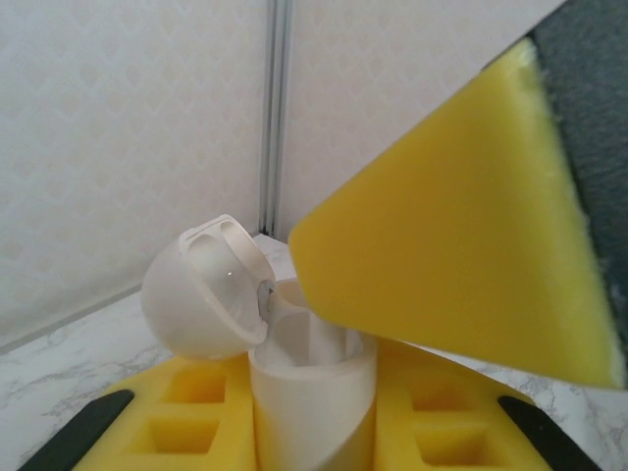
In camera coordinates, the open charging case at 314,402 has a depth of 53 mm.
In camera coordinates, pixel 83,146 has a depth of 520 mm.
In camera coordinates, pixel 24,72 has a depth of 436 mm.
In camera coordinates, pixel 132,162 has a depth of 591 mm.
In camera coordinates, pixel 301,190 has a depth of 862 mm.
